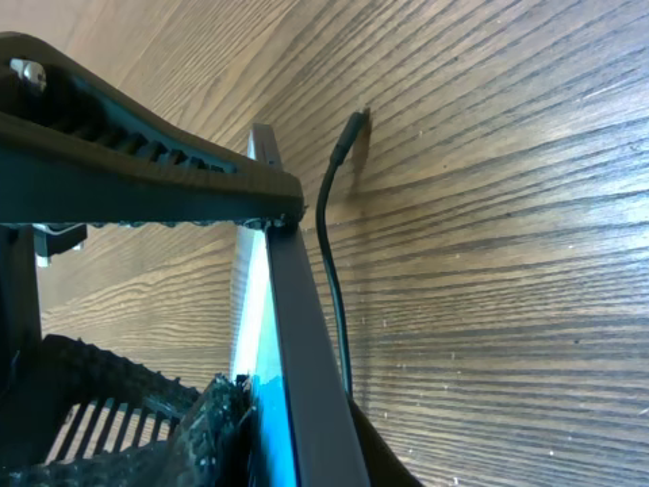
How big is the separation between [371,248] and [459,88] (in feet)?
0.262

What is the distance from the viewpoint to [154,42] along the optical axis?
15.31 inches

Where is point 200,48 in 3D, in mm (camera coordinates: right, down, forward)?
(-95, -151, 329)

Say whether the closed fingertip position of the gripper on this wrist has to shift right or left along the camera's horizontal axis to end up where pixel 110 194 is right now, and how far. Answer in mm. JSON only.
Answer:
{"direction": "left", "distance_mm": 27}

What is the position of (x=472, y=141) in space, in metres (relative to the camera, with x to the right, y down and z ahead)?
(0.059, -0.041, 0.181)

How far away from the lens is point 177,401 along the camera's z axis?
0.449 feet

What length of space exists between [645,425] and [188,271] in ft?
0.950

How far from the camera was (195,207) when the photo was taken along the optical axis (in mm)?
78

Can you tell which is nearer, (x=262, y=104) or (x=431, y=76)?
(x=431, y=76)

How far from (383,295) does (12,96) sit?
0.167 m

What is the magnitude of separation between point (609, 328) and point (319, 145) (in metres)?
0.154

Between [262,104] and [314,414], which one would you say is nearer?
[314,414]

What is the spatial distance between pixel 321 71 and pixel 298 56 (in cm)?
2.3

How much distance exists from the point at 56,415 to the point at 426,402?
5.66 inches

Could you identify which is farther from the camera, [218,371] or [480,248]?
[218,371]

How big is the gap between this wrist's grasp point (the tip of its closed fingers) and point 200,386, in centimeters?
26.1

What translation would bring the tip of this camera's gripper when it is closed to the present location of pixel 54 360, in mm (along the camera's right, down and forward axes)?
(-82, 5, 45)

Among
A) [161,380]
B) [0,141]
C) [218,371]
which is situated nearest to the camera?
[0,141]

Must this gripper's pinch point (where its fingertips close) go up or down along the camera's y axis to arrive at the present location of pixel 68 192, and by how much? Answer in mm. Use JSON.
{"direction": "up", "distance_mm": 42}

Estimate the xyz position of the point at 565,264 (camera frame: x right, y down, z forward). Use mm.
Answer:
(83, 7, 158)

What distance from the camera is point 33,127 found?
0.208 feet

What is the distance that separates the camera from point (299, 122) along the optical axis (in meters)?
0.251

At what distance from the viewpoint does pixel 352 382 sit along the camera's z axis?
223 mm

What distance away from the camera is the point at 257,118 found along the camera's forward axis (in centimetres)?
27.9

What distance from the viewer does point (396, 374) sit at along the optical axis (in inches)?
8.09

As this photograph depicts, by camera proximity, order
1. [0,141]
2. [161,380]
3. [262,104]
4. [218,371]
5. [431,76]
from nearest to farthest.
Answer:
[0,141] → [161,380] → [431,76] → [262,104] → [218,371]

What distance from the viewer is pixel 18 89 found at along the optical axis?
3.09 inches
